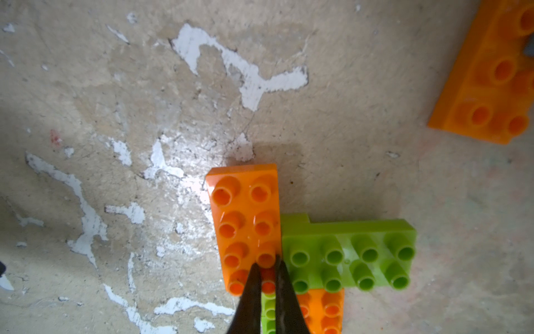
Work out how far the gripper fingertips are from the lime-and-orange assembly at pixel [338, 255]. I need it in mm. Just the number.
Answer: 36
